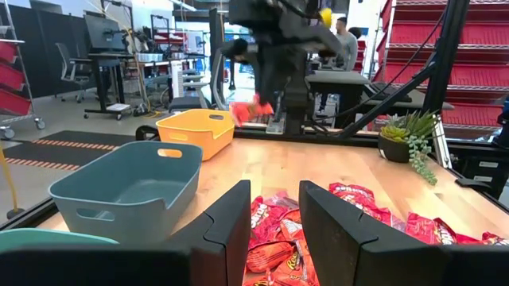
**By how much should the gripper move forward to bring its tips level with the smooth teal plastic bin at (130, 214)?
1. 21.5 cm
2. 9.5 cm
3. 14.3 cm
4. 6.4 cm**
3

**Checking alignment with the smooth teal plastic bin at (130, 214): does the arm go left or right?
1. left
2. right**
1

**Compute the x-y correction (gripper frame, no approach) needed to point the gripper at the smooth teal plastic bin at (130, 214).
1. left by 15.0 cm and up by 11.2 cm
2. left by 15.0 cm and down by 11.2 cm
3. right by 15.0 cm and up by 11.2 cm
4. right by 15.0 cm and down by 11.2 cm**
2

